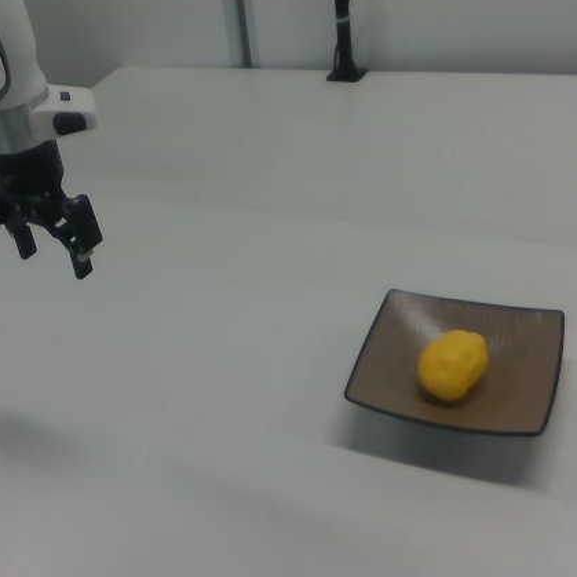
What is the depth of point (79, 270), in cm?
92.7
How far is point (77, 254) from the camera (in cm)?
91.5
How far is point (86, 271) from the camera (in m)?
0.926
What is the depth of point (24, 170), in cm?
85.7
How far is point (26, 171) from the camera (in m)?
0.858
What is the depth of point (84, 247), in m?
0.889
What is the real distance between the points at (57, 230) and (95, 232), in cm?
4.2
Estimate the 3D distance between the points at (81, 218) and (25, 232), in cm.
11.9
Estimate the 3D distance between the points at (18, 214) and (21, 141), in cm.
11.3
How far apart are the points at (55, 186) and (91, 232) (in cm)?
6.2
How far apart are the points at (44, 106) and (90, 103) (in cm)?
4.8
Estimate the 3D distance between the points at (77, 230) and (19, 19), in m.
0.221
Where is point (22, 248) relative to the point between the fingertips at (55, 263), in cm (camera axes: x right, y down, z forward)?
-4.0, -1.8, 1.2
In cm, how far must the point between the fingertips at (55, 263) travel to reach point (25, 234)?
5.1
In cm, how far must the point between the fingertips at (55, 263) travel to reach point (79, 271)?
5.2
